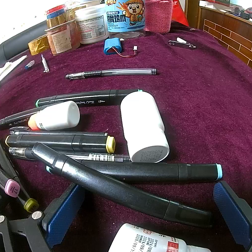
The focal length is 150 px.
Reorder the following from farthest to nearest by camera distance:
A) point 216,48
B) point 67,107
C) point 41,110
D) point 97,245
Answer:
point 216,48
point 41,110
point 67,107
point 97,245

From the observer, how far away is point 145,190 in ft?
0.351

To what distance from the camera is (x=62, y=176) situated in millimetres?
96

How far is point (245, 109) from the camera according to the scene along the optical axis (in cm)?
15.0

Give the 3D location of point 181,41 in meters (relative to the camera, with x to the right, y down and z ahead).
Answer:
(0.120, -0.202, 0.297)

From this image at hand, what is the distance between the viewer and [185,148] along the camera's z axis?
0.418 feet

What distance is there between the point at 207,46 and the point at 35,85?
1.169 ft

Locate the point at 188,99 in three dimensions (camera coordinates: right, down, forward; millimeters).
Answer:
(74, -33, 170)

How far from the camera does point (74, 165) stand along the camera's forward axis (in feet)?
0.316

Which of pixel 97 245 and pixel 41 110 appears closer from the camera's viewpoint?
pixel 97 245

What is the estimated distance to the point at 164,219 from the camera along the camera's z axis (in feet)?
0.264

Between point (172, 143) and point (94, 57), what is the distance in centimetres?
24.7

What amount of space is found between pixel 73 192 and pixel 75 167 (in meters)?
0.017

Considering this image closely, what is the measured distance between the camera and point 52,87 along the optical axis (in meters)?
0.231

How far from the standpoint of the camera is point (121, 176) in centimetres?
10.5

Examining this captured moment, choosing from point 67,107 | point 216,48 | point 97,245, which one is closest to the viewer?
point 97,245

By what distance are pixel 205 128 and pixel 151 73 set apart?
0.116 metres

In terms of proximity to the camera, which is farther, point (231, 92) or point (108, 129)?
point (231, 92)

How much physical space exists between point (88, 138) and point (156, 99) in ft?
0.305

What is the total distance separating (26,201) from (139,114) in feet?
0.397

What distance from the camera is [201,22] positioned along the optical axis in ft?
3.117

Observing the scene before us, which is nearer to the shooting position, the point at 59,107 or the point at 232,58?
the point at 59,107

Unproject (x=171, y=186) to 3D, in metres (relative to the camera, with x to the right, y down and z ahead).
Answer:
(0.034, 0.046, 0.107)
